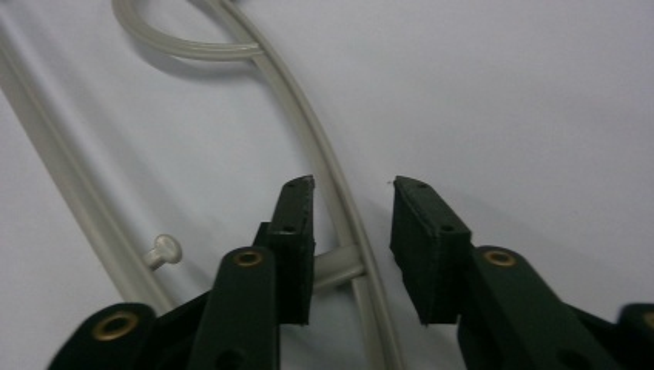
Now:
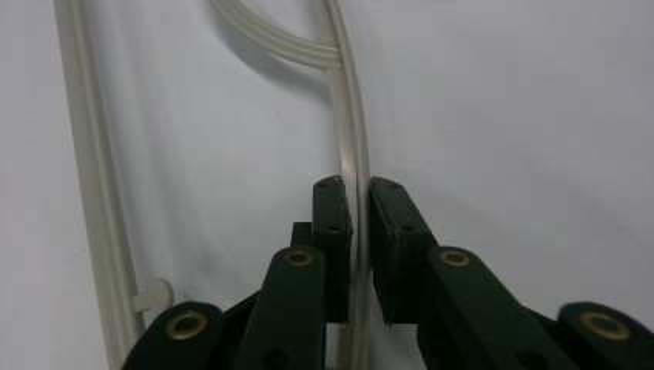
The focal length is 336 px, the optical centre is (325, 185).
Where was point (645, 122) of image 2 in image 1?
hidden
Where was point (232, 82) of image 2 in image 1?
[57, 241]
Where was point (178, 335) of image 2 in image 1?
on the gripper
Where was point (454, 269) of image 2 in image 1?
on the gripper
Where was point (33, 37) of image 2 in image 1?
out of view
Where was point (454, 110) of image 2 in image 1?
hidden
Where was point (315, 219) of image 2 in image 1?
on the gripper
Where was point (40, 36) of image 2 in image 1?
out of view
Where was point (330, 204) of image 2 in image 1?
on the gripper
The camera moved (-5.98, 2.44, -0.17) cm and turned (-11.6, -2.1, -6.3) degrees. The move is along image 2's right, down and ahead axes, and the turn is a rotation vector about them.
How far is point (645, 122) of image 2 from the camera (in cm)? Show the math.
Match in image 1: hidden, so can't triangulate
Depth by eye ≈ 11.3 cm
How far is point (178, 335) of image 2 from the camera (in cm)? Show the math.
Match in image 1: it moves with the camera, so can't triangulate
Depth by eye ≈ 5.5 cm
